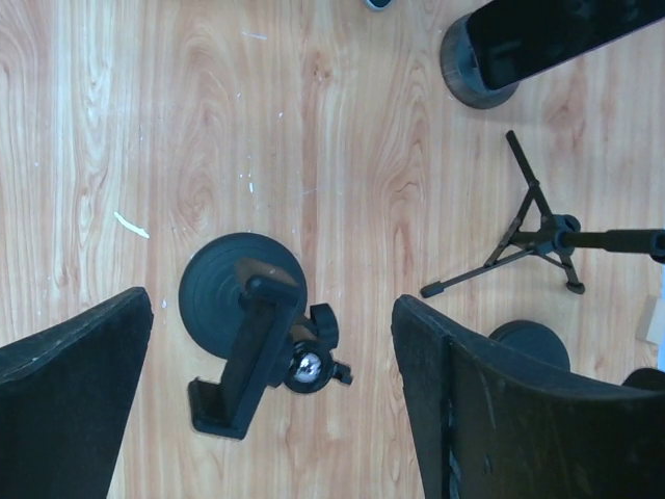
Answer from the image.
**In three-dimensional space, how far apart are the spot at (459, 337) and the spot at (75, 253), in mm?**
About 337 millimetres, straight-line.

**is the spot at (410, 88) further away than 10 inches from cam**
Yep.

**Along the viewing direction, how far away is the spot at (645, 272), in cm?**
Estimated at 55.4 centimetres.

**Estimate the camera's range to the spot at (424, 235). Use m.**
Looks like 0.451 metres.

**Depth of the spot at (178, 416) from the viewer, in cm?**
The spot at (178, 416) sits about 37.8 centimetres away.

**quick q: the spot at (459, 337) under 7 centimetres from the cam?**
Nope.

